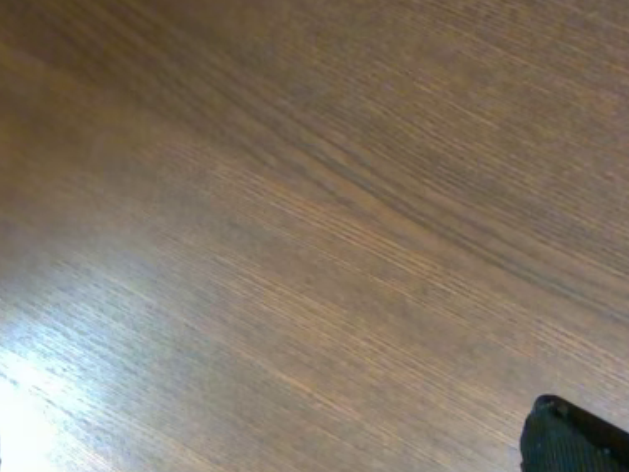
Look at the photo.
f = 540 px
Input: Point (129,449) or point (613,85): which one is nearer the camera?
Output: I'd say point (613,85).
Input: How far back from the lens is point (464,311) (cm)? A rough figure will do.
Output: It's 28 cm away.
Input: Now find how far point (464,311) is from point (454,391). Report lengths in cm. A rough figure will do.
Output: 4 cm
Input: How far is point (464,304) from where the picture was taken (cm)? A rough figure will do.
Output: I'd say 28 cm.
Input: Is point (127,241) out past 20 cm from the camera?
Output: Yes
Input: Where along the depth axis is point (454,391), counting from the camera (cm)? A rough figure will do.
Output: I'd estimate 28 cm.
Input: Taking depth into account, what's the distance between point (613,85) and point (397,424) (cm)? A rough figure will do.
Output: That's roughly 19 cm.
Input: what depth is point (397,424) at
Report lengths in cm. A rough figure will do.
Output: 29 cm or so.
